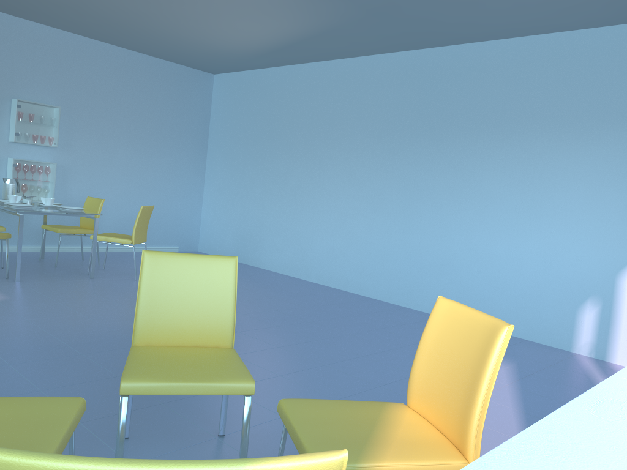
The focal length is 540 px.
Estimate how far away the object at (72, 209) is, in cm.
507.2
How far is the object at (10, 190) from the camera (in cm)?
532.5
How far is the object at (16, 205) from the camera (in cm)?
473.7
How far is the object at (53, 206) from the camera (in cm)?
512.7
